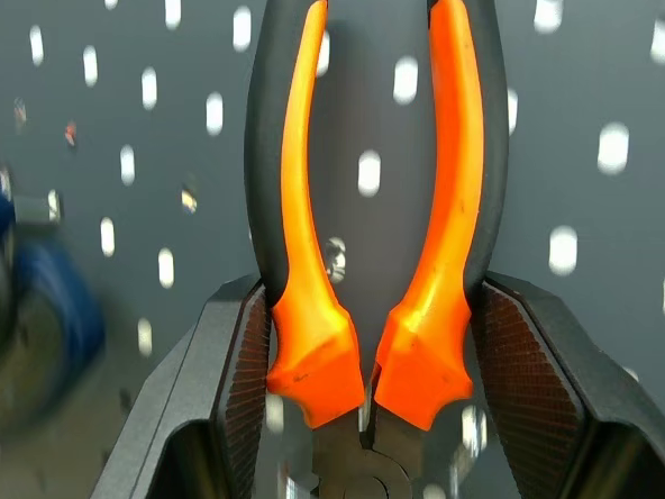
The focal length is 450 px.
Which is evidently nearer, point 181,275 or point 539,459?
point 539,459

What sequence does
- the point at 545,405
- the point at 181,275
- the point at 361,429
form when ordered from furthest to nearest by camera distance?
the point at 181,275
the point at 361,429
the point at 545,405

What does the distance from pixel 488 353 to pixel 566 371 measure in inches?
0.88

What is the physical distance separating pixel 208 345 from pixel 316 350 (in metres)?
0.022

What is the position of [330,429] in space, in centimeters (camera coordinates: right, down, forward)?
(0.0, 4.0, 10.0)

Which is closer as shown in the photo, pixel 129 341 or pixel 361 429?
pixel 361 429

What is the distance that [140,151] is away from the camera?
0.126 meters

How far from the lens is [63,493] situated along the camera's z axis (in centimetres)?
13.9

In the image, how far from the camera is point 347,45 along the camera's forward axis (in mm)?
113

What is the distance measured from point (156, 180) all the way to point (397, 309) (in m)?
0.079

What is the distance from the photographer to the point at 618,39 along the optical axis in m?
0.101

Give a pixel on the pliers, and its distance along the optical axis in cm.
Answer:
(445,209), 8.7 cm

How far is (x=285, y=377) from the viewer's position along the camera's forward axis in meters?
0.084

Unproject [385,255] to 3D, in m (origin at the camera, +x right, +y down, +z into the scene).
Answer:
(0.013, 0.001, 0.112)

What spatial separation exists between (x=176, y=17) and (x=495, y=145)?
0.096m

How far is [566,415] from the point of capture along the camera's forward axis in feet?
0.207

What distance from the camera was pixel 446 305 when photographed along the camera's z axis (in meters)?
0.085

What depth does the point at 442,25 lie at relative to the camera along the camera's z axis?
8.8 cm
